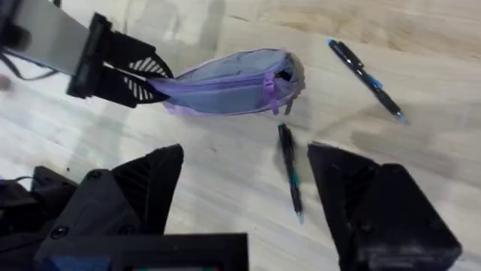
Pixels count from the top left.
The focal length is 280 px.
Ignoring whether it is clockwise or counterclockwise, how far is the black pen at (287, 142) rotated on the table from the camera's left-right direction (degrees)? Roughly 82 degrees
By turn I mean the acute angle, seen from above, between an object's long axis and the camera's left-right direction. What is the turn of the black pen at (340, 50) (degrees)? Roughly 50 degrees
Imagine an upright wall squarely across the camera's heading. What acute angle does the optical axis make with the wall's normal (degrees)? Roughly 69 degrees
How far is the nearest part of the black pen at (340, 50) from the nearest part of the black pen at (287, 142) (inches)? Roughly 4.5 inches
